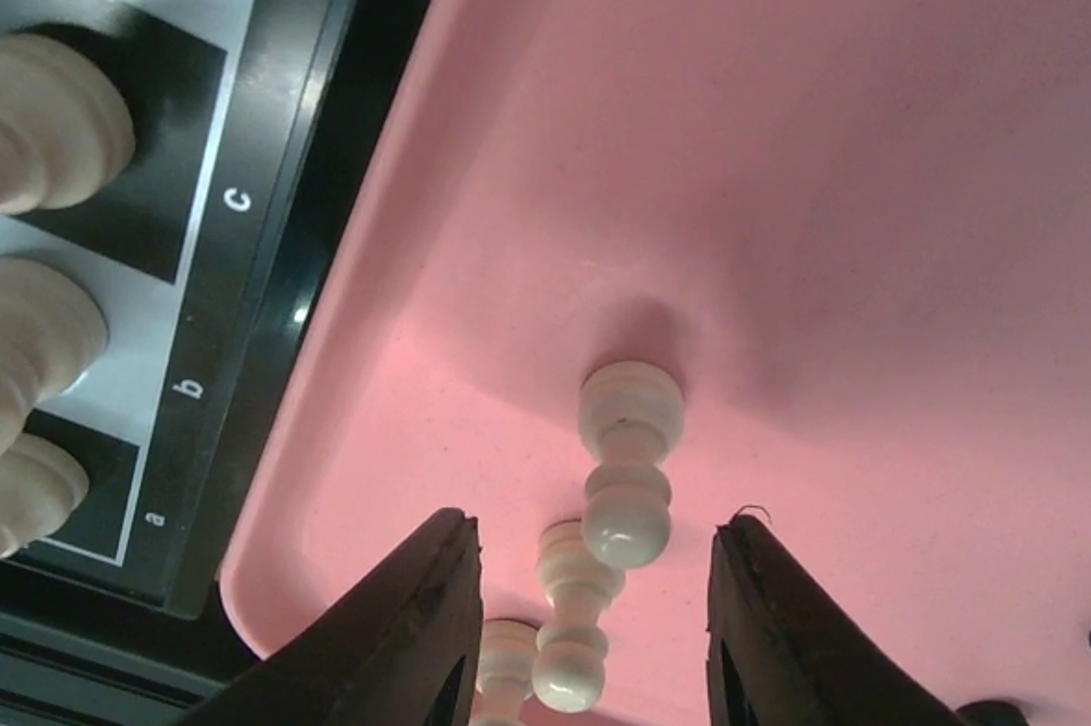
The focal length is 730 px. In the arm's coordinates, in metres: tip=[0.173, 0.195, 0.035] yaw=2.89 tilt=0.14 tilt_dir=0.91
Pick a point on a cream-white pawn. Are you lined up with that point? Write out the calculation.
Cream-white pawn: pixel (632, 404)
Spot straight below the gripper: (601, 554)
Gap right in the picture ~ 0.003 m
Gap up in the picture ~ 0.012 m
Picture right, in the arm's axes = (cos(yaw), sin(yaw)) = (cos(2.89), sin(2.89)) = (-0.969, 0.249)
Picture up, in the arm's axes = (-sin(yaw), cos(yaw)) = (-0.249, -0.969)
Move = gap right * picture right + gap up * picture up = 0.003 * (-0.969, 0.249) + 0.012 * (-0.249, -0.969) = (-0.006, -0.011) m
Target = tip + move = (0.173, 0.195) + (-0.006, -0.011) = (0.167, 0.184) m
Distance to move = sqrt((-0.006)**2 + (-0.011)**2) = 0.013 m
Lined up (within 0.02 m)? 0.013 < 0.02, so yes
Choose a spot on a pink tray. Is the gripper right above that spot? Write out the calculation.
Pink tray: pixel (812, 132)
Spot straight below the gripper: (601, 554)
Gap right in the picture ~ 0.023 m
Gap up in the picture ~ 0.050 m
Picture right, in the arm's axes = (cos(yaw), sin(yaw)) = (cos(2.89), sin(2.89)) = (-0.969, 0.249)
Picture up, in the arm's axes = (-sin(yaw), cos(yaw)) = (-0.249, -0.969)
Move = gap right * picture right + gap up * picture up = 0.023 * (-0.969, 0.249) + 0.050 * (-0.249, -0.969) = (-0.035, -0.043) m
Target = tip + move = (0.173, 0.195) + (-0.035, -0.043) = (0.138, 0.152) m
Distance to move = sqrt((-0.035)**2 + (-0.043)**2) = 0.055 m
Lined up (within 0.02 m)? 0.055 >= 0.02, so no
